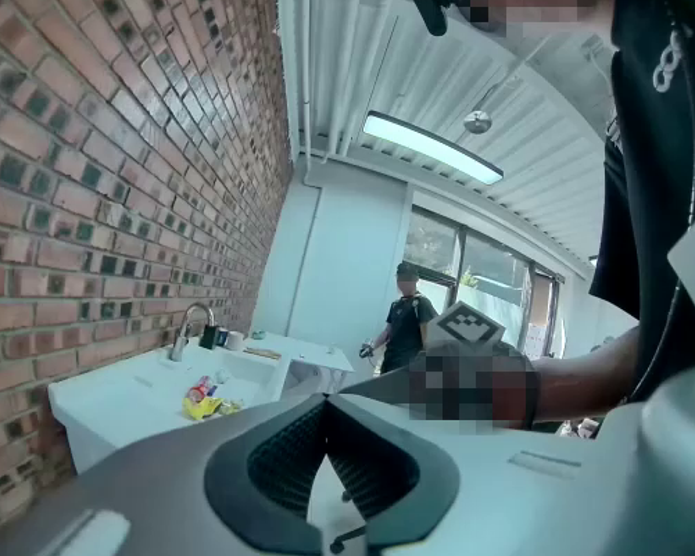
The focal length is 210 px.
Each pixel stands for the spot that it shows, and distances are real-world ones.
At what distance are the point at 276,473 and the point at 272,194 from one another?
6.204 ft

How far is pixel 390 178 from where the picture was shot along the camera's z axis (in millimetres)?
2415

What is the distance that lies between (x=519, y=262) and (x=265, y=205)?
13.251 ft

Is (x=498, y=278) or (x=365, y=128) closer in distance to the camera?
(x=365, y=128)

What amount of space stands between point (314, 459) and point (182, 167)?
829 millimetres

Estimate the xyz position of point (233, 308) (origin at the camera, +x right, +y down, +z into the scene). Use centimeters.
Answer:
(-83.8, 22.0, 140.2)

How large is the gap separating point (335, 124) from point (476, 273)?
2.731 metres

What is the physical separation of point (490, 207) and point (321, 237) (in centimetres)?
235.4

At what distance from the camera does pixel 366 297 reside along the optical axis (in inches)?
88.24

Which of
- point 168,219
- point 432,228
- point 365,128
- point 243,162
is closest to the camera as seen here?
point 168,219

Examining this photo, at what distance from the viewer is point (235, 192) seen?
3.206 ft

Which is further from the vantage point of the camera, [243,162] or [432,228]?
[432,228]

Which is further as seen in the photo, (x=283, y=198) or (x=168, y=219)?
(x=283, y=198)

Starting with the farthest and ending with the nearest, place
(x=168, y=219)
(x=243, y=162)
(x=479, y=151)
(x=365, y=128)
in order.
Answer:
(x=479, y=151), (x=365, y=128), (x=243, y=162), (x=168, y=219)

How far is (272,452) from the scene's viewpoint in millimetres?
59

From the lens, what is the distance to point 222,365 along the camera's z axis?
0.906m

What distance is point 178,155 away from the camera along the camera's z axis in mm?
491

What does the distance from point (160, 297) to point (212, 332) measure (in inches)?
15.15

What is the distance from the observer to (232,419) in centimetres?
6.9

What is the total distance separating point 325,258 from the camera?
7.194ft

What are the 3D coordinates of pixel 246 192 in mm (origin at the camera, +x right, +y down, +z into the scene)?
(-588, -521, 1120)

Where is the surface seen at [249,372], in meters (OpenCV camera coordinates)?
(-0.495, 0.478, 0.928)

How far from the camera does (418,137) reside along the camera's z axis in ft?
4.664
